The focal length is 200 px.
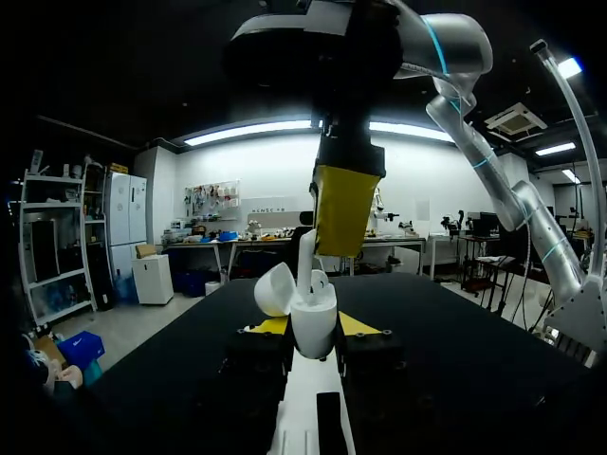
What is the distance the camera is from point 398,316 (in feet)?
1.23

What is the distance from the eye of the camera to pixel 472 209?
307.2cm

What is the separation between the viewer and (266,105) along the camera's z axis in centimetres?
260.9

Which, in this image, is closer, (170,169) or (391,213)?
(391,213)

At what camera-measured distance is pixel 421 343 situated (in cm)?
26.4

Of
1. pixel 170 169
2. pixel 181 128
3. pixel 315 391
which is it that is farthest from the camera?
pixel 170 169

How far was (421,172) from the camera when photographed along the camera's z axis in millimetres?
3067

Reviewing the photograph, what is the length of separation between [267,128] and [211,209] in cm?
165.8

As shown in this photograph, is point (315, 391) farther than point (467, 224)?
No

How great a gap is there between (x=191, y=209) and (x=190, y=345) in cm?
360.2

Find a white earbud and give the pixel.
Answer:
[305,259]

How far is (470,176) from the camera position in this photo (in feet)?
10.05

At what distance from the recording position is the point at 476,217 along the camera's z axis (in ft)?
9.88

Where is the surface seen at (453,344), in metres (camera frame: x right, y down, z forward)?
(0.223, 0.173, 0.237)

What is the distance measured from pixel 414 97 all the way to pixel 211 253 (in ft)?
14.45

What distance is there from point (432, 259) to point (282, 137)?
10.336ft

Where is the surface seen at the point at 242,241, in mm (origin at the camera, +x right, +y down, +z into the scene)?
(-1020, 34, 2589)

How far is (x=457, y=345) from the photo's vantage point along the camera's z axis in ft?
0.76
